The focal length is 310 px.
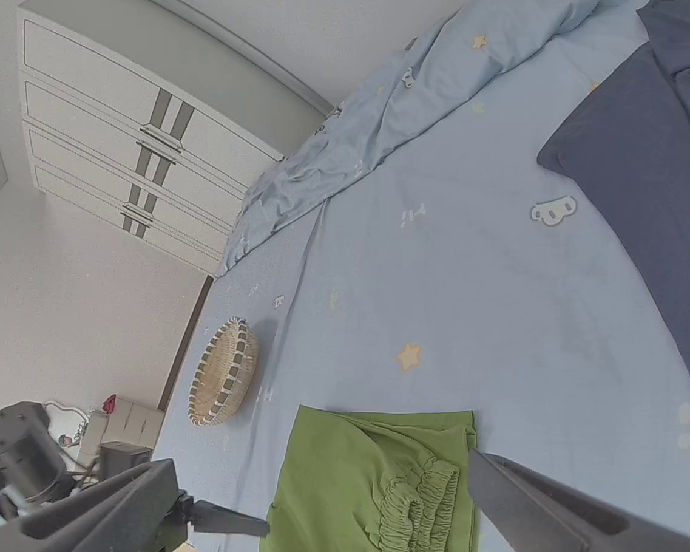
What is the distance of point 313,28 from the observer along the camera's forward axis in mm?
1344

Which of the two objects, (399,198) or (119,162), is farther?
(119,162)

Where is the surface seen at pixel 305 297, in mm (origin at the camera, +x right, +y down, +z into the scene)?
(-83, 46, 660)

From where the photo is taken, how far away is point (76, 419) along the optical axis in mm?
2415

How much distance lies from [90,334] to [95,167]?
6.529ft

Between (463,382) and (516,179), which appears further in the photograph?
(516,179)

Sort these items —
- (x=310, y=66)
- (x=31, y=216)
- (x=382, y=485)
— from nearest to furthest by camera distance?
(x=382, y=485), (x=310, y=66), (x=31, y=216)

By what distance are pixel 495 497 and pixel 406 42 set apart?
1.764 meters

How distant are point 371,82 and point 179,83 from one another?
92.3 centimetres

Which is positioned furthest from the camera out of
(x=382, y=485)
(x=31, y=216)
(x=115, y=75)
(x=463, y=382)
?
(x=31, y=216)

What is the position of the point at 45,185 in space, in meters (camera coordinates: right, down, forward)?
(-2.269, -0.770, 1.766)

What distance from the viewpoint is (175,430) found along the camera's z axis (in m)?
0.946

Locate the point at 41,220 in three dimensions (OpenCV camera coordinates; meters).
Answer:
(-3.409, -0.731, 2.618)

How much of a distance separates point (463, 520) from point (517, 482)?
0.776 feet

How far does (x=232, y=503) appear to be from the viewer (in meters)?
0.482

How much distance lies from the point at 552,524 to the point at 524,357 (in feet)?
0.852

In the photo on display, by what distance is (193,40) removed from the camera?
1.285m

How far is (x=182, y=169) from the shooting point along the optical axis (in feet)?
5.188

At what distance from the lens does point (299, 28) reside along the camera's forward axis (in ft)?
4.415

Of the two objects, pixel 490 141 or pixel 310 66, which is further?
pixel 310 66

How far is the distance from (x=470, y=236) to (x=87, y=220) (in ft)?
12.087

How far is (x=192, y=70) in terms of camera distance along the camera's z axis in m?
1.230

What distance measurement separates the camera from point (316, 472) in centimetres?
33.9
